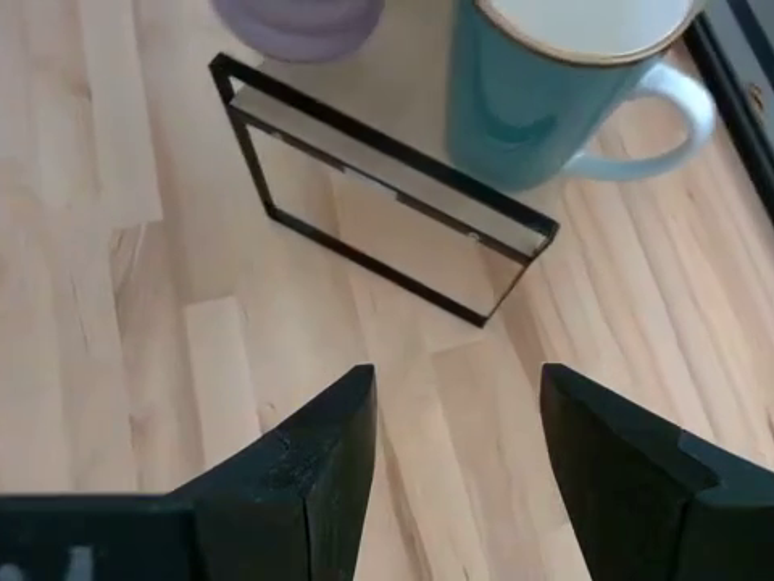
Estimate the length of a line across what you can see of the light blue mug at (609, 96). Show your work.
Physical size: about 12.0 cm
Endpoints: (449, 96), (710, 96)
Apparent size = 710 - 449 = 261 px
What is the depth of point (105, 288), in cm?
41.5
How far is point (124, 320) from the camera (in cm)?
40.9
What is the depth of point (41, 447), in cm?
37.7
